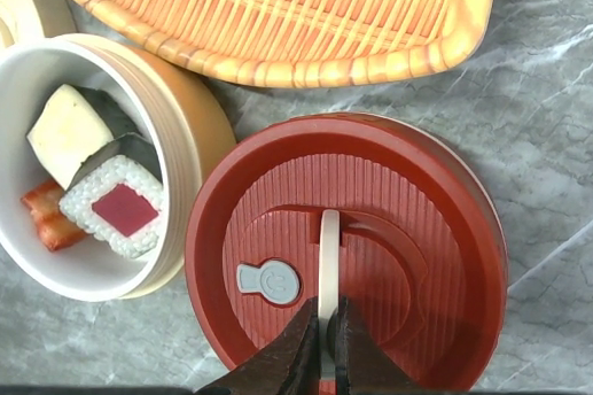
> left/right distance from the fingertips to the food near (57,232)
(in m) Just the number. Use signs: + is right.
-0.133
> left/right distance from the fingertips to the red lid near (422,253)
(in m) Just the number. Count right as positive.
+0.030
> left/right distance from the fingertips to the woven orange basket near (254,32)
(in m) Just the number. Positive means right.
-0.034
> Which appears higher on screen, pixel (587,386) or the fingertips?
The fingertips.
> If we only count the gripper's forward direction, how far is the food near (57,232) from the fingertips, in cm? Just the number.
6.3
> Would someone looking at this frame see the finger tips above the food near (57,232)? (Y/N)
N.
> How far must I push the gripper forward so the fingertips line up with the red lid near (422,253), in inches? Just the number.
0.5
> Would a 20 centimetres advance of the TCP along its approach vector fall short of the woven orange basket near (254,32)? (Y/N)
N.
